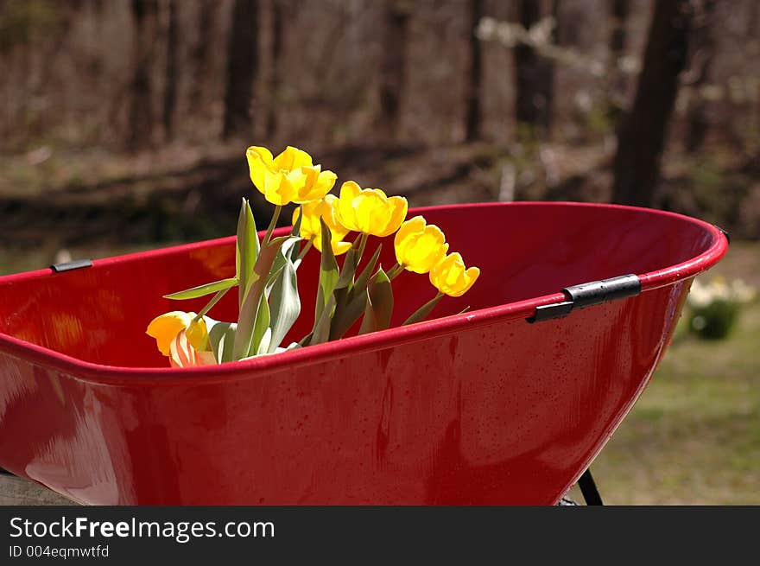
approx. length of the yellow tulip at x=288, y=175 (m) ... 0.08
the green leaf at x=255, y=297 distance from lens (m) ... 1.44
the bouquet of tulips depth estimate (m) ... 1.52
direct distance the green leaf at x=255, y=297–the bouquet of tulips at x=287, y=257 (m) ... 0.09
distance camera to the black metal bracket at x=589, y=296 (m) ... 1.37
